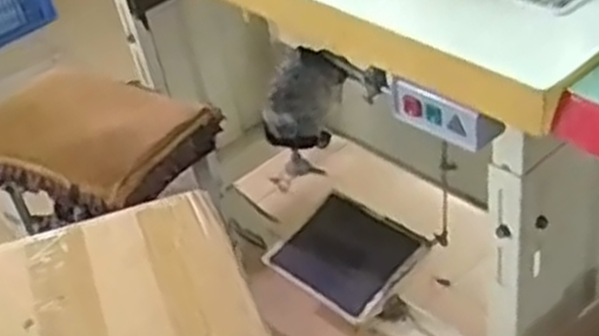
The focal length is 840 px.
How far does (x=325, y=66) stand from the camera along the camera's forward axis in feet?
3.54

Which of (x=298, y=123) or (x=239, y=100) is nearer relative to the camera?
(x=298, y=123)

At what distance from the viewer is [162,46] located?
1.60m

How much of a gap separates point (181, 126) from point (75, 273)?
18.77 inches

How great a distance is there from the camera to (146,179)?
1.18 meters

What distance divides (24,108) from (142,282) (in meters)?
0.62

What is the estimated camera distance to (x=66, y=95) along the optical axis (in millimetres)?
1301

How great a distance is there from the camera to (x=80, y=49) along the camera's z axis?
241.7 cm

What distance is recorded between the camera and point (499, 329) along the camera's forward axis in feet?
3.74

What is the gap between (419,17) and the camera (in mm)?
785

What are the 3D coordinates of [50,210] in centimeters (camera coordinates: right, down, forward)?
(-40.0, 7.2, 137.8)

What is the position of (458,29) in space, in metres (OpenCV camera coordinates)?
(0.143, -0.123, 0.767)

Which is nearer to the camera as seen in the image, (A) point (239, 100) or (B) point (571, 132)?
(B) point (571, 132)

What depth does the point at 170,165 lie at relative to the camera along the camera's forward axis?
3.981 feet

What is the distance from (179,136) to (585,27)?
64.1cm

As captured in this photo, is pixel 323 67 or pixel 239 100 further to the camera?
pixel 239 100

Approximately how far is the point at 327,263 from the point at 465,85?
0.79m

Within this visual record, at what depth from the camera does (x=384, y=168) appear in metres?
1.65

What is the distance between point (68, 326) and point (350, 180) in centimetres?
106.9

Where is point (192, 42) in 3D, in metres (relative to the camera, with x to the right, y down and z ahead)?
(-0.197, -0.229, 1.613)

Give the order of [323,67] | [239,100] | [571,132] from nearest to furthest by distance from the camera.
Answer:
[571,132], [323,67], [239,100]

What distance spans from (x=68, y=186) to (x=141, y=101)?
0.19 meters

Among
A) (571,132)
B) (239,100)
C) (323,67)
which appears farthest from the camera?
(239,100)
